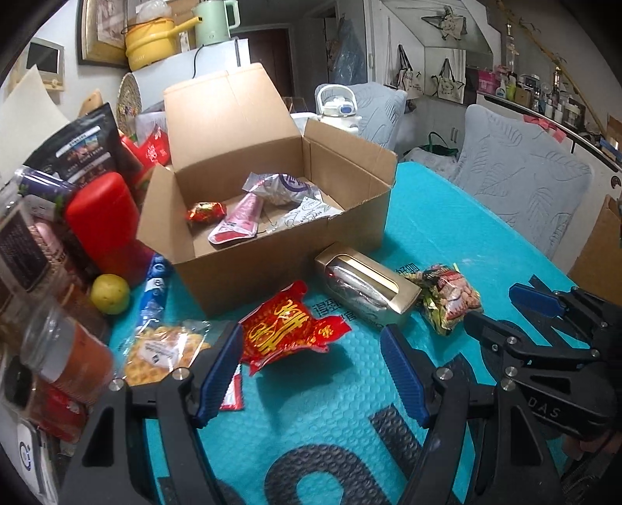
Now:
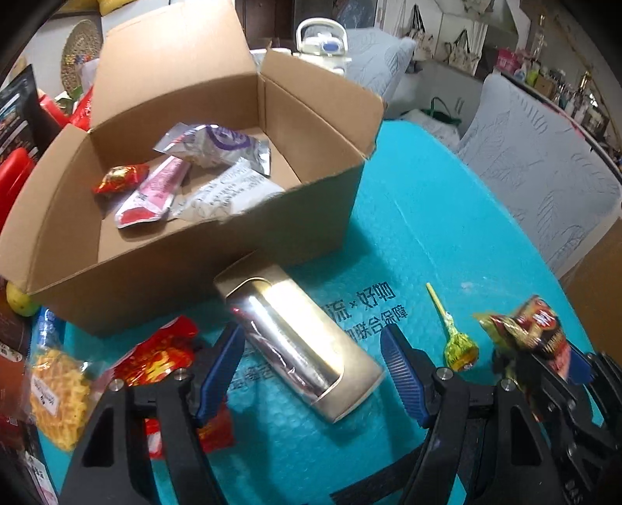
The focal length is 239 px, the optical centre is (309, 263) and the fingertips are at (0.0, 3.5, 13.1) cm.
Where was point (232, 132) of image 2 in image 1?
[296, 179]
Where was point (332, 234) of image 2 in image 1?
[375, 236]
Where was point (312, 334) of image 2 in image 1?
[380, 273]
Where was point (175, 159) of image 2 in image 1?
[250, 199]
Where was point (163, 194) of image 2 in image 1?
[250, 222]
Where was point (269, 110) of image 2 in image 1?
[313, 163]
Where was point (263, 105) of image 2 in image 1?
[309, 159]
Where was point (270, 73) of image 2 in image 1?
[312, 136]
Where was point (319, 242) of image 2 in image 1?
[368, 240]
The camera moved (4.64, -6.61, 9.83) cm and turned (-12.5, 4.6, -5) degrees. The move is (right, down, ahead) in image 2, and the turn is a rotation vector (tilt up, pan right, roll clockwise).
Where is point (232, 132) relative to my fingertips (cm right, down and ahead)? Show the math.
In image 1: (296, 179)
Lens distortion: too large to triangulate
Depth by eye ≈ 21.1 cm
Right of the camera ≈ -7.9 cm
Down from the camera ≈ -13.5 cm
From the fingertips = (right, down, depth) − fingertips = (-7.9, -13.5, 21.1) − (0.0, 3.5, 13.1) = (-7.9, -17.0, 8.0) cm
Is that point where the fingertips would close? no
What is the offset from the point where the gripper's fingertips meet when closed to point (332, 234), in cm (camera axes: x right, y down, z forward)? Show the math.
In image 1: (375, 236)
Lens distortion: small
With the camera's turn undone = (375, 236) rotated by (12.5, -4.6, 5) degrees = (362, 187)
Disparity in y = 187 − 234 = -47 px
Pixels from centre = 187 − 263 = -76 px
Depth = (focal length × move down − pixels from centre × move ahead) ÷ disparity = (239 × (-6.61) − (-76) × 9.83) ÷ (-47) = (-1579.79 − (-747.08)) ÷ (-47) = -832.71 ÷ (-47) = 17.7 cm
Right of the camera = (x − centre x) × depth ÷ focal length = (332 − 309) × 17.7 ÷ 239 = 1.7 cm
Down from the camera = (y − centre y) × depth ÷ focal length = (234 − 263) × 17.7 ÷ 239 = -2.1 cm
From the fingertips = (right, down, depth) − fingertips = (1.7, -2.1, 17.7) − (0.0, 3.5, 13.1) = (1.7, -5.6, 4.6) cm
Is that point where the fingertips would close? no
